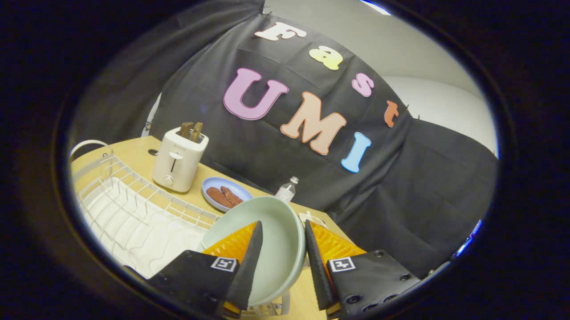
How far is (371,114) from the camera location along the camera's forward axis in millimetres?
890

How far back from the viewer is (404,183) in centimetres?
87.4

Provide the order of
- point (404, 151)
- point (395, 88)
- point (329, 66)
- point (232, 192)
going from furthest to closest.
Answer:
point (395, 88), point (404, 151), point (329, 66), point (232, 192)

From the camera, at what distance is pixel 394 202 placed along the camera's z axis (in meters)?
0.860

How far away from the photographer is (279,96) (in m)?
0.702

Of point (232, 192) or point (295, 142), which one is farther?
point (295, 142)

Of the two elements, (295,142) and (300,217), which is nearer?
(300,217)

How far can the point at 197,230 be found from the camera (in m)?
0.256

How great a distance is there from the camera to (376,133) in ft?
3.077

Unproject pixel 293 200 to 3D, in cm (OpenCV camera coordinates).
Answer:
(3.5, 24.5, 88.1)

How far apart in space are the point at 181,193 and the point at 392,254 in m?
1.255

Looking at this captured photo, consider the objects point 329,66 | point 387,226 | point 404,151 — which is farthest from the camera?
point 404,151

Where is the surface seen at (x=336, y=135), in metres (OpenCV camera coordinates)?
(0.304, -0.215, 0.857)

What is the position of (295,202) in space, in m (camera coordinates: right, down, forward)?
(0.046, 0.260, 0.886)

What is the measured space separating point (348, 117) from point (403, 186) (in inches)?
29.39

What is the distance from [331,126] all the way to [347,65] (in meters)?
0.593

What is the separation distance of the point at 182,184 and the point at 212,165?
1.325 feet

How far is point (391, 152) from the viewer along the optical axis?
96.6cm

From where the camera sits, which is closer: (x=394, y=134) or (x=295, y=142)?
(x=295, y=142)

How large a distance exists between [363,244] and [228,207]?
1.035 m

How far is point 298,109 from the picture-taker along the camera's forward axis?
29.45 inches

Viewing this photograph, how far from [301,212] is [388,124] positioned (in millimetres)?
1047

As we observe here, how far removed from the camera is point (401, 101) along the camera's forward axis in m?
0.944
